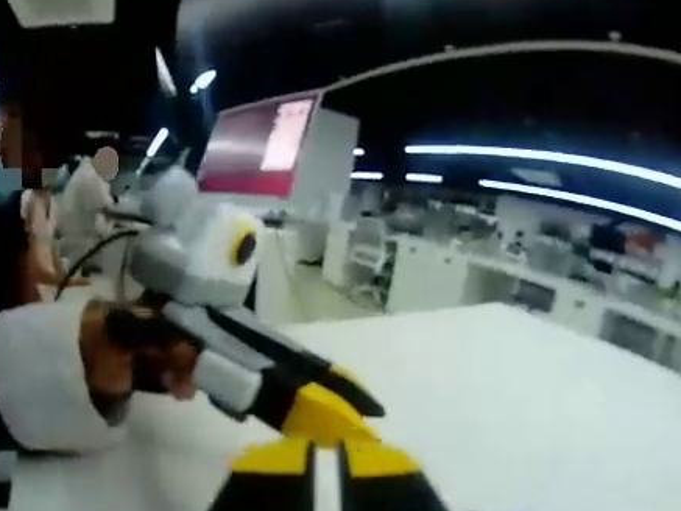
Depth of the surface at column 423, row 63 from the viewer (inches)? 115.8 in
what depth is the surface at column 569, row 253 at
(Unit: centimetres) 390.6 cm
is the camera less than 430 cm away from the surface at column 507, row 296 Yep
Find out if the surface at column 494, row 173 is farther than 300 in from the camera Nope
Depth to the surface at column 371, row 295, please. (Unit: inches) 138.3 in
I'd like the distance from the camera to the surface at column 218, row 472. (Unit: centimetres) 19.7 cm
